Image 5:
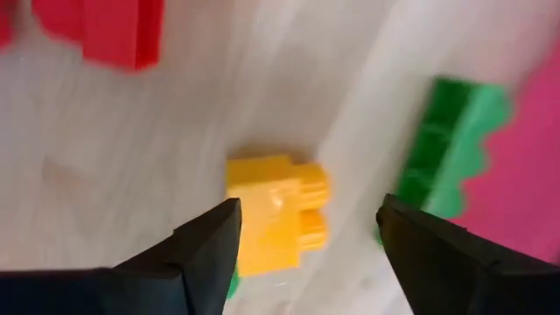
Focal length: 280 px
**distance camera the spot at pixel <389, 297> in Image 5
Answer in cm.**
Around 27.5 cm.

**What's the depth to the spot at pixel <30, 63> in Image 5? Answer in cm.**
Around 12.8 cm.

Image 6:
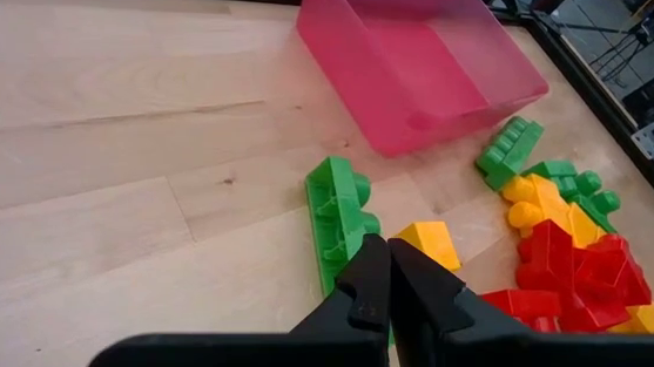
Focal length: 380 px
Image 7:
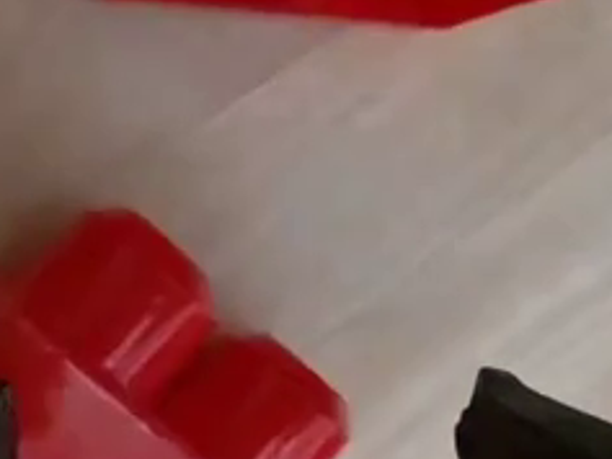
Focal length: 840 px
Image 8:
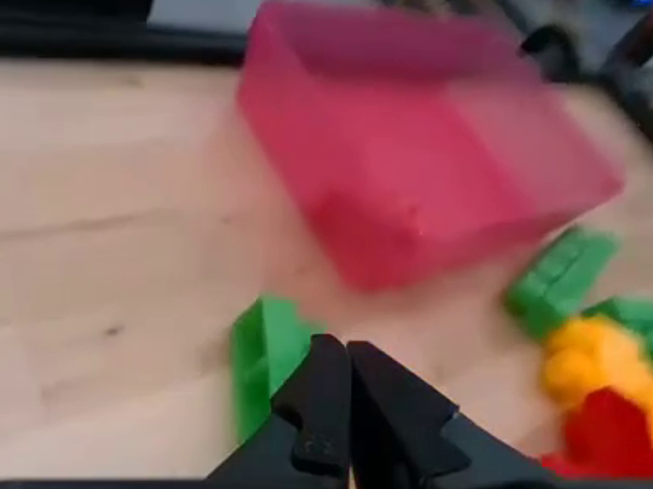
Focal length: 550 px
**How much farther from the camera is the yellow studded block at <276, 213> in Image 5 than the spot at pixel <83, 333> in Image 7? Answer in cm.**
3.5 cm.

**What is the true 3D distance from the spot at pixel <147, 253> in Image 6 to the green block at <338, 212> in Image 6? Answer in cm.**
Around 11.2 cm.

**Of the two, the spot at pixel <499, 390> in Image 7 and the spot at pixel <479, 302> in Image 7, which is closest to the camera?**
The spot at pixel <499, 390> in Image 7.

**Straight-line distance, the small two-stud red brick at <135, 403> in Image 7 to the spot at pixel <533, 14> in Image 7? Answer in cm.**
Around 10.2 cm.

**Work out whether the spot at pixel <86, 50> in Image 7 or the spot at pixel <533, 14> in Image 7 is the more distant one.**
The spot at pixel <533, 14> in Image 7.

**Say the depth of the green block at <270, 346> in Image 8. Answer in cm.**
Around 23.5 cm.

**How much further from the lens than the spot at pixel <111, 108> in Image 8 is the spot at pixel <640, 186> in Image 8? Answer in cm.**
Around 30.2 cm.

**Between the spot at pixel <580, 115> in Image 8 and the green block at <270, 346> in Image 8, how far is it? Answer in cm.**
Around 55.8 cm.

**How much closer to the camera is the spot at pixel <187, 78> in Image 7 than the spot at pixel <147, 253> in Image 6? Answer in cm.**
7.3 cm.

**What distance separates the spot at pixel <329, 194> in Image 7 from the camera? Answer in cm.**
Around 15.2 cm.

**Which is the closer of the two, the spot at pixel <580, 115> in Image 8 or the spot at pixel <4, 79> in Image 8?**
The spot at pixel <4, 79> in Image 8.

